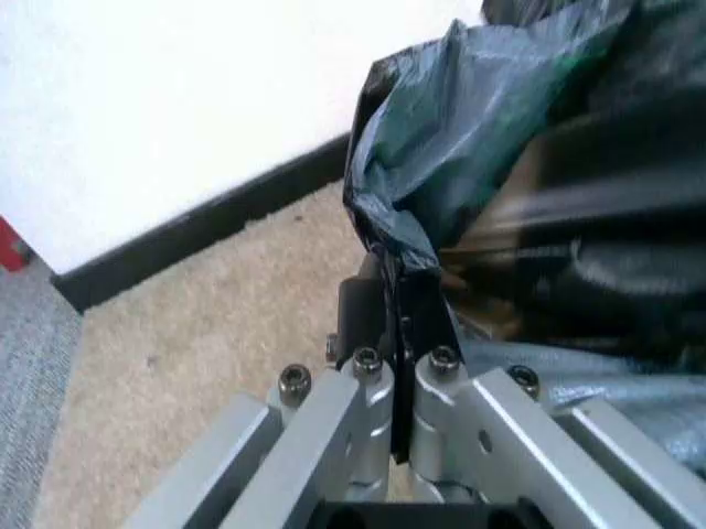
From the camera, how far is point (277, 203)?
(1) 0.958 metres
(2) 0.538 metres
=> (2)
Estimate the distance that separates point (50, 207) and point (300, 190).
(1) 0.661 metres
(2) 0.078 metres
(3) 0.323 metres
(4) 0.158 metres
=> (3)
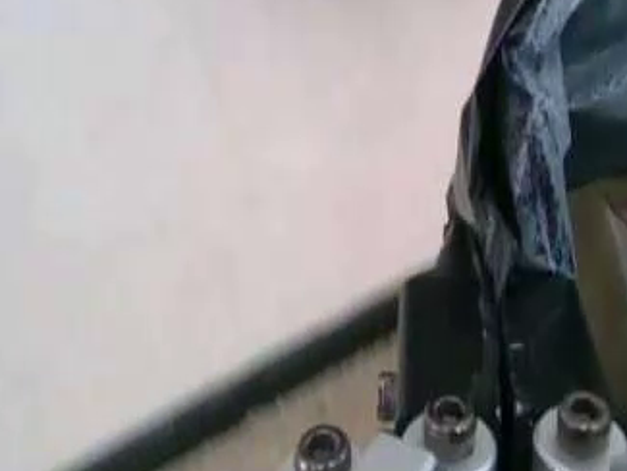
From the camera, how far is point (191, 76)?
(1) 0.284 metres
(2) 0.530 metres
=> (2)
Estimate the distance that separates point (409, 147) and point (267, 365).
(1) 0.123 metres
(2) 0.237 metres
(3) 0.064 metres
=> (2)
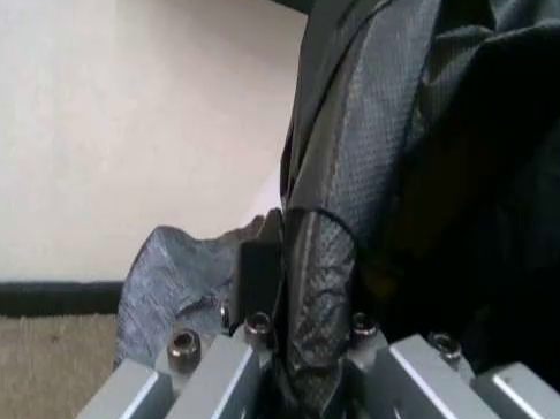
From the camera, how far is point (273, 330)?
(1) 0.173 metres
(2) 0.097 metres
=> (2)
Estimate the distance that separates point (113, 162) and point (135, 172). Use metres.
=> 0.028 metres
